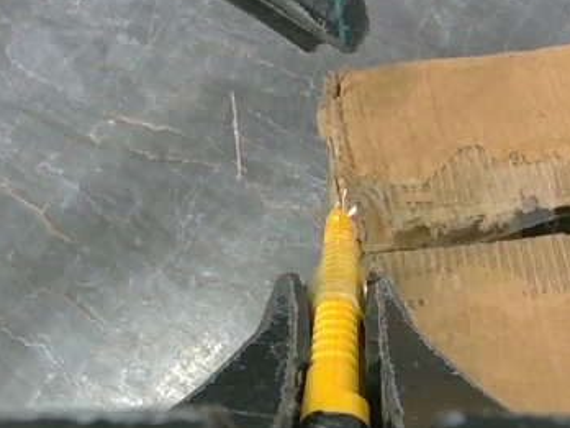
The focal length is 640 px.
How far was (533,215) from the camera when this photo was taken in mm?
229

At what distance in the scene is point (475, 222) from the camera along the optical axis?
0.745ft

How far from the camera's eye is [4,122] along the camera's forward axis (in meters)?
0.471

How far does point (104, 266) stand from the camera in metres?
0.425

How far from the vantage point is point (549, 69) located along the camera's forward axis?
0.827ft

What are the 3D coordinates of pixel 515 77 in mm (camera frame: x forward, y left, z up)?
(252, -94, 55)

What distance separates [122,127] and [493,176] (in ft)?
0.986

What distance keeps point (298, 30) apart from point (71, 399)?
0.874 feet

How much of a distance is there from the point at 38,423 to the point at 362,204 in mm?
201

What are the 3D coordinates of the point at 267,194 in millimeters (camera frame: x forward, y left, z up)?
(434, 11, 13)

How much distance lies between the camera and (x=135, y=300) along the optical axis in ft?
1.360

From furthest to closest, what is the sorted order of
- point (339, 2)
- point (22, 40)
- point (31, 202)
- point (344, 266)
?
point (22, 40), point (31, 202), point (339, 2), point (344, 266)

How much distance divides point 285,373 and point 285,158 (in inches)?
14.04

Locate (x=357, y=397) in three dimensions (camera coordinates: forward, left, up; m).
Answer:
(0.093, -0.011, -0.027)

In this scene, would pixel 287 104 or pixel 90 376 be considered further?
pixel 287 104

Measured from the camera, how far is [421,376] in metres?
0.088

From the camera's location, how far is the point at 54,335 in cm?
41.0

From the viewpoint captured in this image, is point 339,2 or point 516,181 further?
point 516,181

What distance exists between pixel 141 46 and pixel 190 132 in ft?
0.274

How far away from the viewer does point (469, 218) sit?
227mm

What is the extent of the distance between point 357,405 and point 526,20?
0.452m

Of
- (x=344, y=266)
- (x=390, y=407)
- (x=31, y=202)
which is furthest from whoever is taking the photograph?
(x=31, y=202)

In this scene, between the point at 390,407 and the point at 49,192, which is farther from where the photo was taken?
the point at 49,192
